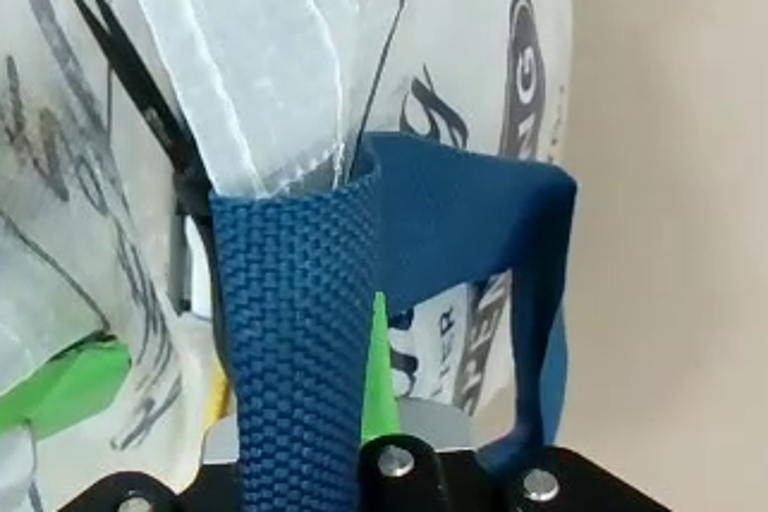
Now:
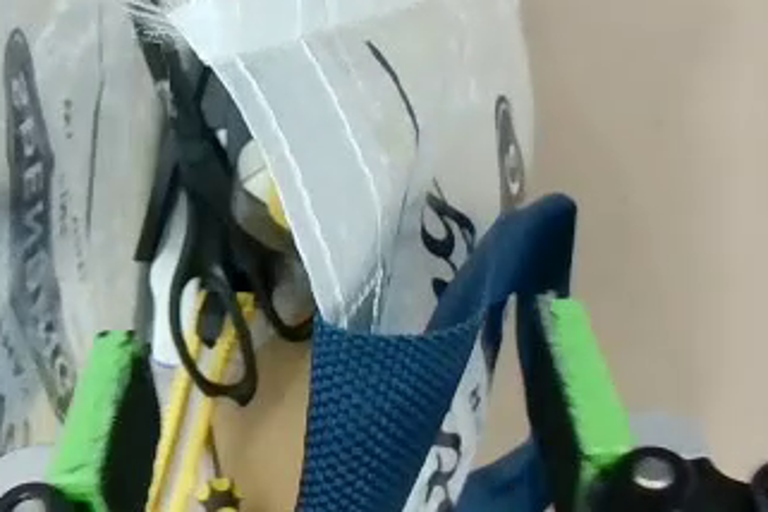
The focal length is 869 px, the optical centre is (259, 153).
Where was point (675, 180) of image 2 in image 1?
[729, 75]
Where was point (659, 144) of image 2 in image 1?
[709, 39]
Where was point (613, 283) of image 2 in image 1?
[676, 189]
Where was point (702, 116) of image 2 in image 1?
[749, 6]
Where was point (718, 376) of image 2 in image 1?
out of view
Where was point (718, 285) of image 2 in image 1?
out of view
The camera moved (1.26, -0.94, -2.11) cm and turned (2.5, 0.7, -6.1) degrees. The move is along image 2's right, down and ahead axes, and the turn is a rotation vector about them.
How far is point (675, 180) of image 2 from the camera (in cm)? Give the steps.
Match in image 1: (729, 75)
Lens distortion: too large to triangulate
Depth: about 35.4 cm
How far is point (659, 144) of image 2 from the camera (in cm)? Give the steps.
Match in image 1: (709, 39)
Lens distortion: too large to triangulate
Depth: about 35.4 cm
